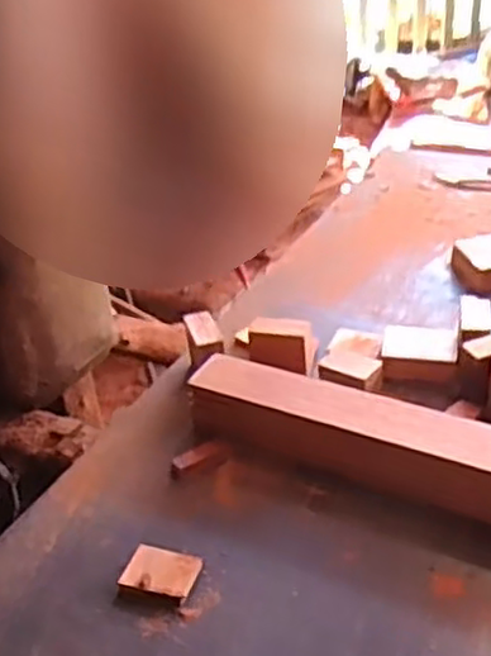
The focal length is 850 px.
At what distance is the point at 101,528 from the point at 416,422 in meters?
0.279

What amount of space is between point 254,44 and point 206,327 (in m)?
1.465

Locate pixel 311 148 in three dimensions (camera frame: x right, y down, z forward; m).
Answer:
(0.176, -0.476, 2.344)

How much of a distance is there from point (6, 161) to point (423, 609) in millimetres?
932

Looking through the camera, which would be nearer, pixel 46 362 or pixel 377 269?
pixel 46 362

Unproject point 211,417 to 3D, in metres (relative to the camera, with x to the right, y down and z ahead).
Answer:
(-0.032, 0.084, 0.798)

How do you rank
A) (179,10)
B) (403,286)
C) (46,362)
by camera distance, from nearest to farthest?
(46,362), (403,286), (179,10)

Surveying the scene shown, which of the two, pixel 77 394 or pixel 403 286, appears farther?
pixel 77 394

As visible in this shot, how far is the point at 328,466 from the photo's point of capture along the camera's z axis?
2.362ft

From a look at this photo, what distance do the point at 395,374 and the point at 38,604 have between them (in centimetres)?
42.0

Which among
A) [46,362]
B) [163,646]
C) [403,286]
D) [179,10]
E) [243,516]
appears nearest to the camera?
[163,646]

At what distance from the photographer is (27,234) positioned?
51.95 inches

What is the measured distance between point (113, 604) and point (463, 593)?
0.870ft

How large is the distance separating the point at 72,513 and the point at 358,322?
396mm

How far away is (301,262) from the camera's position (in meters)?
1.079

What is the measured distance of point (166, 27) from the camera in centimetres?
198.6

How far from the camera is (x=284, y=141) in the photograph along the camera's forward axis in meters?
2.303

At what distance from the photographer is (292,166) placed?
92.19 inches

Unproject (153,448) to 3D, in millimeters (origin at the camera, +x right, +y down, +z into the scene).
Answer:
(-87, 115, 798)

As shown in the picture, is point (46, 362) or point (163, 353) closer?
point (46, 362)

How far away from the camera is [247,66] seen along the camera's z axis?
7.115 feet

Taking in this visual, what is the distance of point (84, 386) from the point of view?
1186 mm

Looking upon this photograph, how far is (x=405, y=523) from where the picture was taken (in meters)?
0.699
